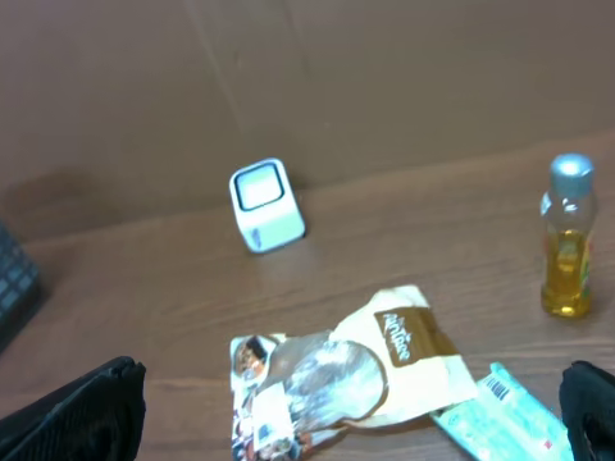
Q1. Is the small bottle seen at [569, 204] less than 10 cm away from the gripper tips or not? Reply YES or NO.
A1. NO

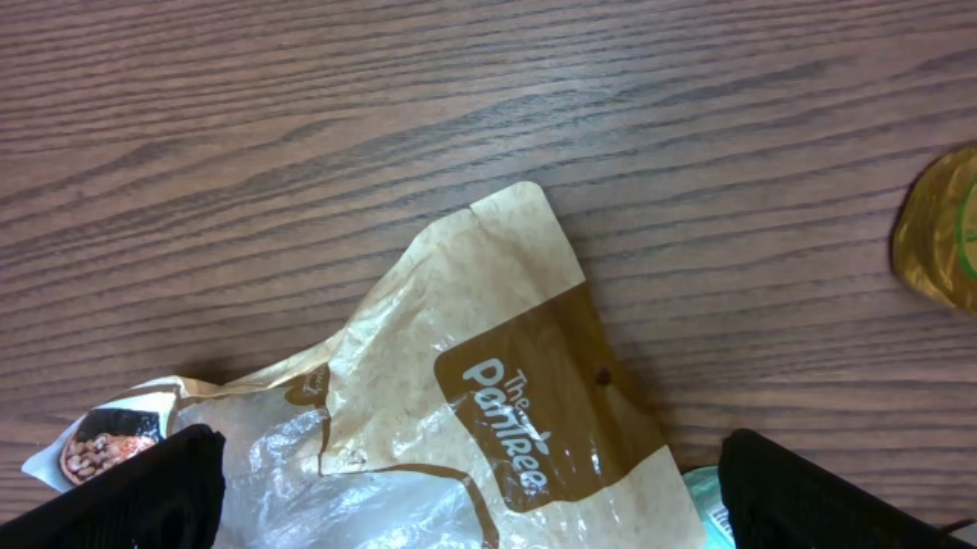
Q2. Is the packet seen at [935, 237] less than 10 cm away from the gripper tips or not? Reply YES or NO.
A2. NO

